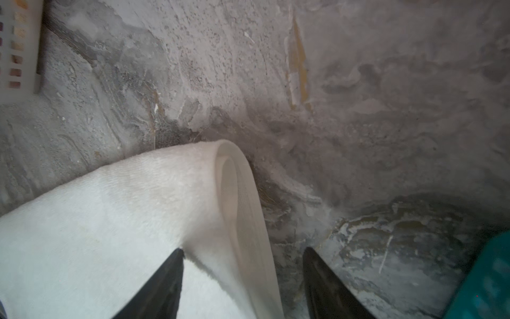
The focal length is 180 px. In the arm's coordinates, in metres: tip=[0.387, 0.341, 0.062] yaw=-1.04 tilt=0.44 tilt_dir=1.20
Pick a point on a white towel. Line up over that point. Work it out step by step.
White towel: at (87, 240)
Going straight down, the gripper lands at: (257, 218)
Gap right in the image ≈ -0.144 m
Gap up in the image ≈ -0.027 m
Image right, in the arm's axes = (cos(yaw), sin(yaw)) = (cos(-1.04), sin(-1.04)) = (0.506, -0.862)
Image up, in the arm's axes = (-sin(yaw), cos(yaw)) = (0.862, 0.506)
Move = gap right × image right + gap up × image up = -0.144 × (0.506, -0.862) + (-0.027) × (0.862, 0.506) = (-0.096, 0.110) m
Goal = tip + move = (0.387, 0.341) + (-0.096, 0.110) = (0.291, 0.451) m
Distance to move = √((-0.096)² + 0.110²) = 0.146 m
Lined up already (within 0.02 m)? 0.146 ≥ 0.02, so no
